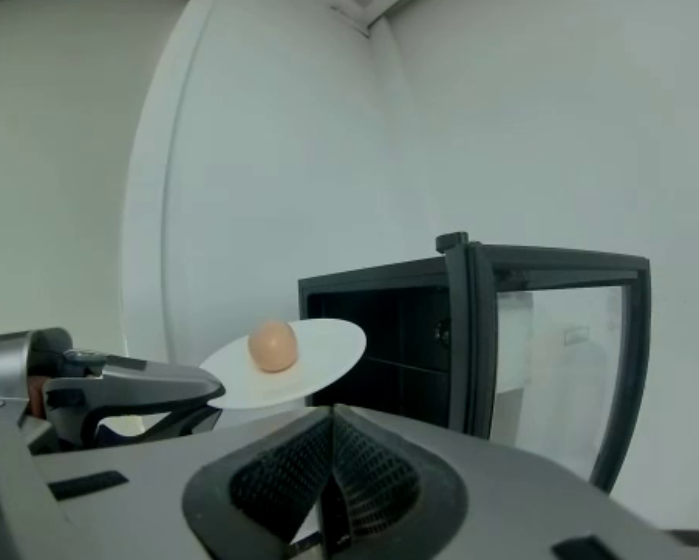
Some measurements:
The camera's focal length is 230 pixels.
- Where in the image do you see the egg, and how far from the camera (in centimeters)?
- (272, 345), 15 centimetres
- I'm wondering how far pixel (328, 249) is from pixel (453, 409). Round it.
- 65 centimetres
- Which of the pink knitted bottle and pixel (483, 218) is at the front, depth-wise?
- Not in frame
